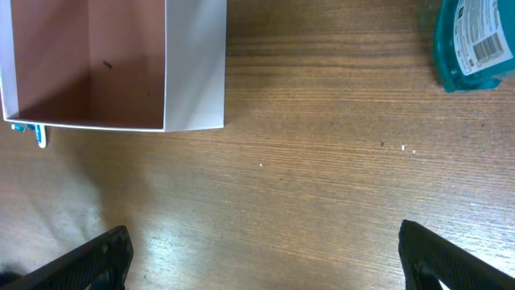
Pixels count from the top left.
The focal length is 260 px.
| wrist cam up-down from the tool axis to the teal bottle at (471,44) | 2.4 inches up |
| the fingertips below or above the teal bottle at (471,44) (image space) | below |
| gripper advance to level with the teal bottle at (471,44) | 3.3 inches |
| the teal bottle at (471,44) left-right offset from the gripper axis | 4.8 inches right |
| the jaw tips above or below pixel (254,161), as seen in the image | below |
